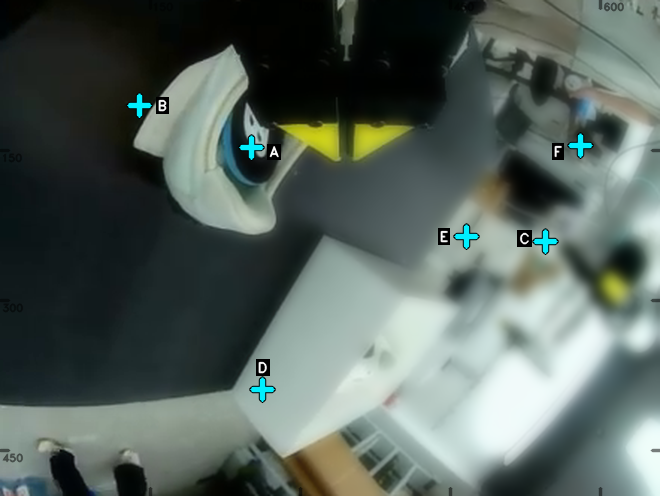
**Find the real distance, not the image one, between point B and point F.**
About 245.3cm

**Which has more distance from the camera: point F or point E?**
Point E

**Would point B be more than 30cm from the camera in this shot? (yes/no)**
No

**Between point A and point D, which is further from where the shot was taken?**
Point D

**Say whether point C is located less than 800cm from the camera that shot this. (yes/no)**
Yes

